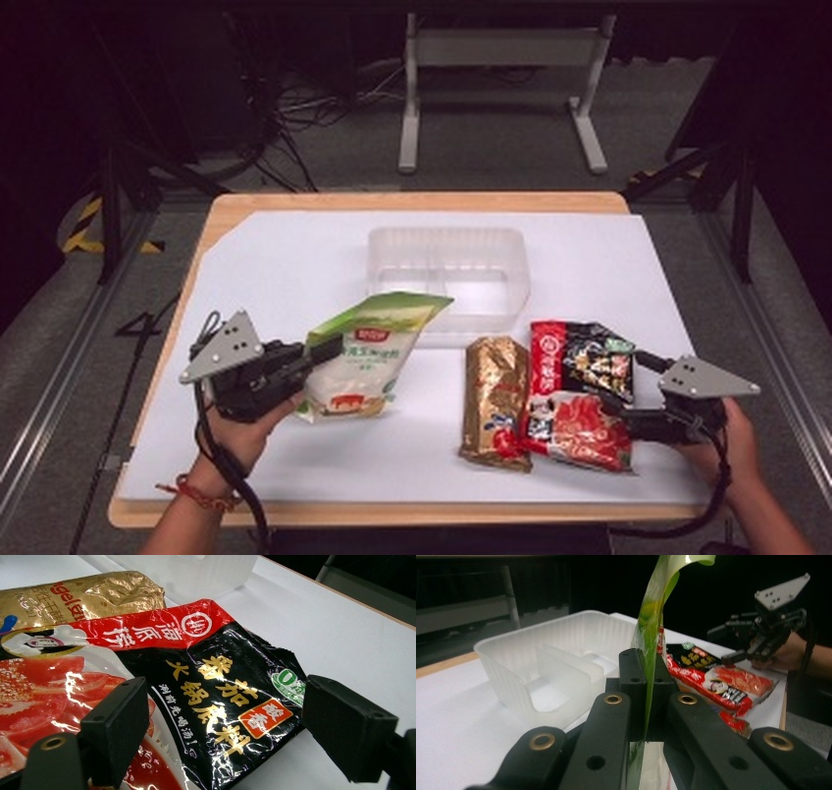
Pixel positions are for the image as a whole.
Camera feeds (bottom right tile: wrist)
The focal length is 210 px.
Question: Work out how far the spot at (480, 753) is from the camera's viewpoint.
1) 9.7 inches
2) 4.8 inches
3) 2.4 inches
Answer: 1)

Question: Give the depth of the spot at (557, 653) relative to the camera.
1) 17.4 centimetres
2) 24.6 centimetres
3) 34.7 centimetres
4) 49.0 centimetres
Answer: 3)

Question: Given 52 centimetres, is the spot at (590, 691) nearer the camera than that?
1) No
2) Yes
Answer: 2)

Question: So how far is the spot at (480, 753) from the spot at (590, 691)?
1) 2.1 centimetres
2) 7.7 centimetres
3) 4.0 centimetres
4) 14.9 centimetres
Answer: 4)

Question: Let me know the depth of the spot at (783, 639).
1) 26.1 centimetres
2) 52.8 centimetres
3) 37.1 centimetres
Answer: 3)

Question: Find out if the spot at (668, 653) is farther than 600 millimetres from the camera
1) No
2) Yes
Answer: 1)

